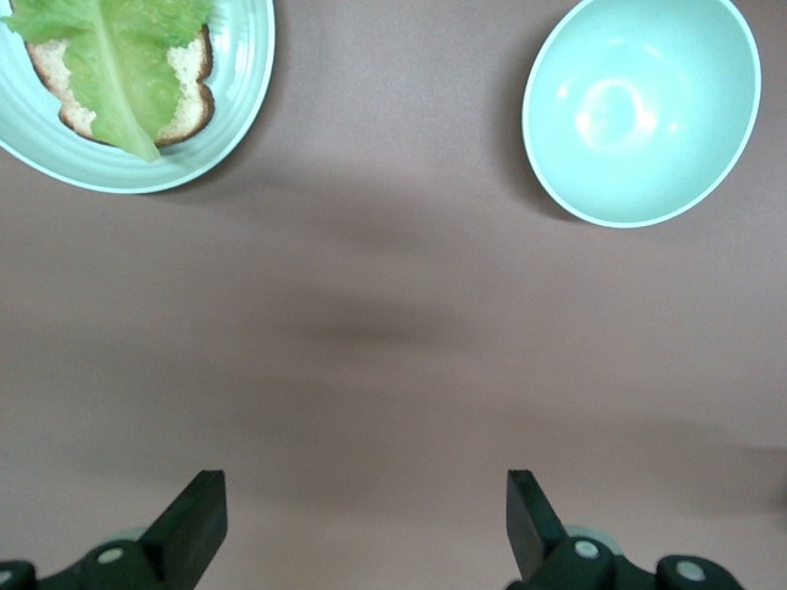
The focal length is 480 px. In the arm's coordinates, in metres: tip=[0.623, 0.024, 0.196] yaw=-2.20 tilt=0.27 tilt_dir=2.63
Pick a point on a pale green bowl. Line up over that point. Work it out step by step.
Pale green bowl: at (638, 111)
Where the gripper would land: (373, 289)
Error right in the picture ~ 0.176 m
Error up in the picture ~ 0.120 m
Picture right, in the arm's axes = (cos(yaw), sin(yaw)) = (cos(-2.20), sin(-2.20)) = (-0.589, -0.808)
Picture up, in the arm's axes = (-sin(yaw), cos(yaw)) = (0.808, -0.589)
Move = error right * picture right + error up * picture up = 0.176 * (-0.589, -0.808) + 0.120 * (0.808, -0.589) = (-0.007, -0.213) m
New position = tip + move = (0.623, 0.024) + (-0.007, -0.213) = (0.616, -0.189) m
Length of the move = sqrt((-0.007)**2 + (-0.213)**2) = 0.213 m
Lined up already (within 0.02 m)? 0.213 >= 0.02, so no
